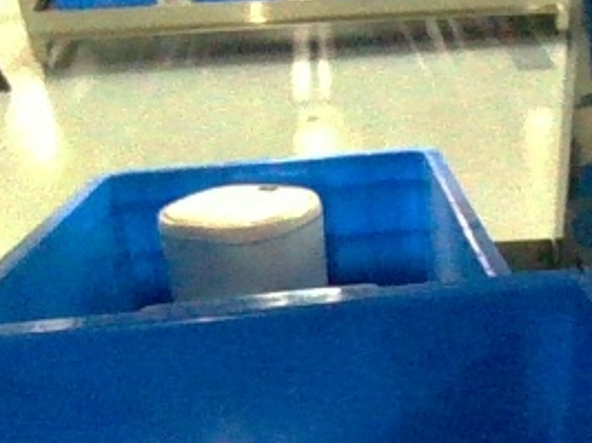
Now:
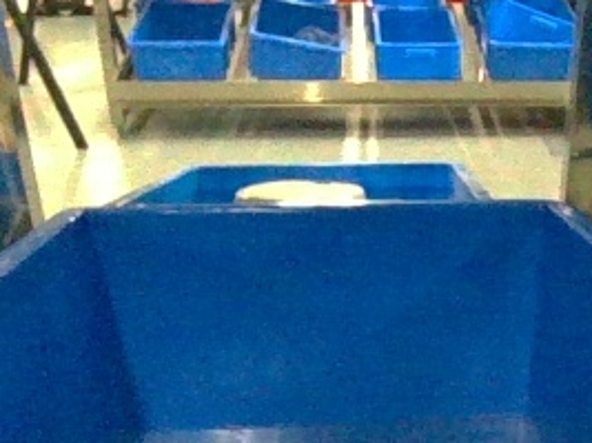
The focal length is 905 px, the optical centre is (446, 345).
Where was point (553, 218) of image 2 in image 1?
[587, 307]
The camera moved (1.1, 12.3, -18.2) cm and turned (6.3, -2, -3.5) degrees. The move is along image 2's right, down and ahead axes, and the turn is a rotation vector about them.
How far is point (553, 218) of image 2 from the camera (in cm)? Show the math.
Same point in image 1: (587, 307)
Lens distortion: small
With the camera's turn undone = (587, 307) rotated by (-6.3, 2, 3.5) degrees = (619, 416)
Parallax in y = 416 − 218 = 198 px
Pixels from centre = 416 − 345 = 71 px
Depth = (focal length × move down − pixels from centre × move ahead) ÷ parallax = (905 × 12.3 − 71 × (-18.2)) ÷ 198 = (11131.5 − (-1292.2)) ÷ 198 = 12423.7 ÷ 198 = 62.7 cm
